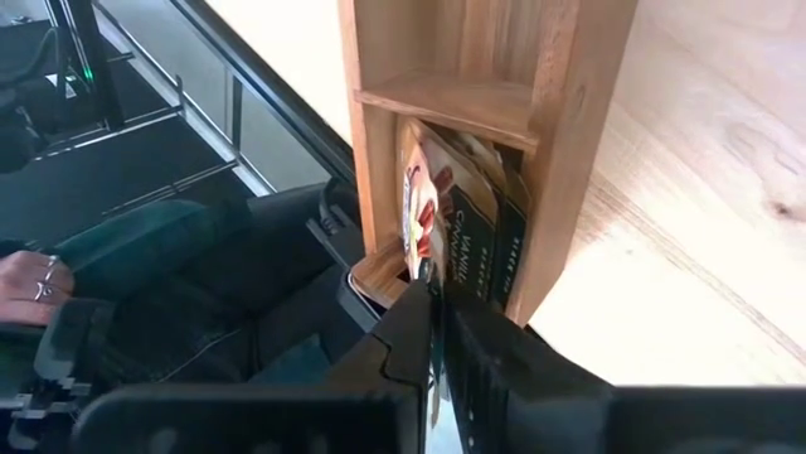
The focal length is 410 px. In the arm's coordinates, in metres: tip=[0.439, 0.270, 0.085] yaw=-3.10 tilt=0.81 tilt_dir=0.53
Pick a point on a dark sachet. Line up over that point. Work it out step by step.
Dark sachet: pixel (485, 259)
Where the gripper would land: (493, 249)
Gap right in the image ~ -0.002 m
Gap up in the image ~ -0.004 m
Image right, in the arm's axes = (cos(yaw), sin(yaw)) = (cos(-3.10), sin(-3.10)) = (-0.999, -0.042)
Image up, in the arm's axes = (-sin(yaw), cos(yaw)) = (0.042, -0.999)
Move = gap right * image right + gap up * image up = -0.002 * (-0.999, -0.042) + (-0.004) * (0.042, -0.999) = (0.002, 0.004) m
Goal = tip + move = (0.439, 0.270) + (0.002, 0.004) = (0.441, 0.274) m
Distance to move = sqrt(0.002**2 + 0.004**2) = 0.004 m
Lined up already (within 0.02 m)? 0.004 < 0.02, so yes
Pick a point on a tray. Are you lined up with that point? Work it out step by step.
Tray: pixel (554, 151)
Where the gripper would land: (493, 249)
Gap right in the image ~ 0.004 m
Gap up in the image ~ 0.030 m
Image right, in the arm's axes = (cos(yaw), sin(yaw)) = (cos(-3.10), sin(-3.10)) = (-0.999, -0.042)
Image up, in the arm's axes = (-sin(yaw), cos(yaw)) = (0.042, -0.999)
Move = gap right * image right + gap up * image up = 0.004 * (-0.999, -0.042) + 0.030 * (0.042, -0.999) = (-0.003, -0.030) m
Goal = tip + move = (0.439, 0.270) + (-0.003, -0.030) = (0.436, 0.240) m
Distance to move = sqrt((-0.003)**2 + (-0.030)**2) = 0.030 m
Lined up (within 0.02 m)? 0.030 >= 0.02, so no
